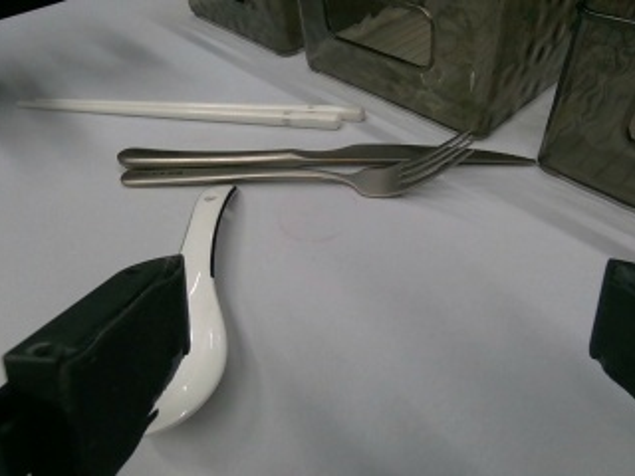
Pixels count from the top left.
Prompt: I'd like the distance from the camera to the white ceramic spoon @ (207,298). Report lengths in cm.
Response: 17.3

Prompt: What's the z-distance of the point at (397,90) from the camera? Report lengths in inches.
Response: 10.0

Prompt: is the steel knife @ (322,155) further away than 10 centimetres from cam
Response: yes

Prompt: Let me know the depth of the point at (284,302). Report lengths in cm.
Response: 18.0

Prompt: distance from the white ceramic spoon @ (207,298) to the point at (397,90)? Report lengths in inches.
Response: 6.5

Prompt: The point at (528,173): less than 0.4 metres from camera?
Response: yes

